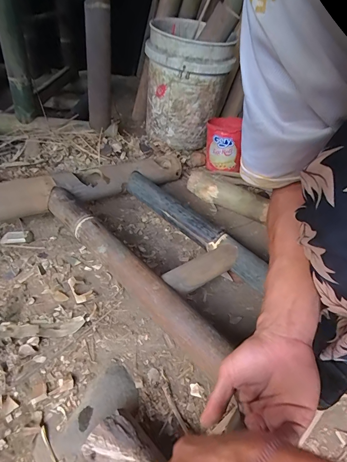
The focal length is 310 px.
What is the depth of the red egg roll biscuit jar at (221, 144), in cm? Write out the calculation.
Edges: (224, 117), (222, 171)
Real span ~ 18.5 cm
Span in the image = sqrt((224 - 222)**2 + (171 - 117)**2) = 54 px
Distance from the camera = focal length * real span / span in the image = 310 * 18.5 / 54 = 106.2 cm
